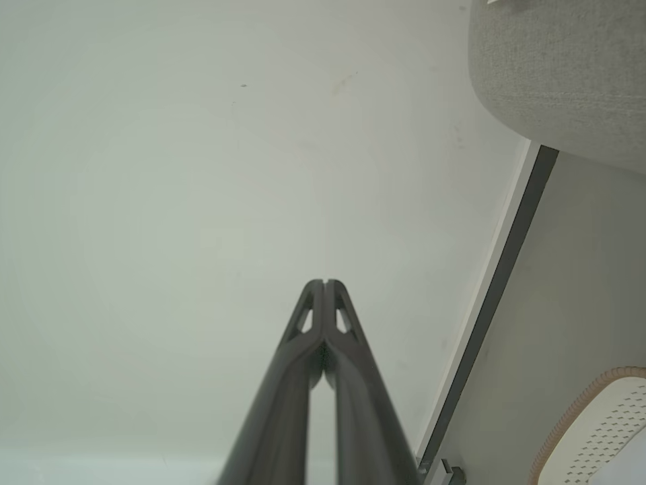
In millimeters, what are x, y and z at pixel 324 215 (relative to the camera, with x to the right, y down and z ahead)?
(2, -52, 653)

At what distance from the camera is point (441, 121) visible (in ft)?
1.947

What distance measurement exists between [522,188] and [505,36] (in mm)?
454

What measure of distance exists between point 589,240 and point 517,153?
205mm

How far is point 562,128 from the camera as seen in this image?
24.8 cm

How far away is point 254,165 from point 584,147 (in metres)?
0.489

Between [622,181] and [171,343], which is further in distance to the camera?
[171,343]

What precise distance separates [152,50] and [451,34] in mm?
474

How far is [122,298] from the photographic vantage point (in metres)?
0.705

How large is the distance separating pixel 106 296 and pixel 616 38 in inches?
33.51

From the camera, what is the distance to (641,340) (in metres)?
0.433

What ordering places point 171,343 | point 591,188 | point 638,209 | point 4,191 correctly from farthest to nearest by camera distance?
point 171,343 → point 4,191 → point 591,188 → point 638,209

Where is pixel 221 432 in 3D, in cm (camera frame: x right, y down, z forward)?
(-29.7, 54.8, 90.3)

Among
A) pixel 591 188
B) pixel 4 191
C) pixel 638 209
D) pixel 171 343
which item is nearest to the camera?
pixel 638 209

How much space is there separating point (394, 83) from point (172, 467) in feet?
3.941

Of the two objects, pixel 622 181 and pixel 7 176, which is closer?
pixel 622 181

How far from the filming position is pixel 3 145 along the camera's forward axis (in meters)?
0.564

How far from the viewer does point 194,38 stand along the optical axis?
0.523 metres

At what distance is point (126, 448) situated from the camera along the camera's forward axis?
35.76 inches

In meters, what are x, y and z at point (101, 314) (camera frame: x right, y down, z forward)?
(-0.497, 0.162, 0.721)

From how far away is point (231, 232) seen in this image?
2.158ft

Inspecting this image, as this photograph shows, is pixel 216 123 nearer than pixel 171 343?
Yes

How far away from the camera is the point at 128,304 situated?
0.713m
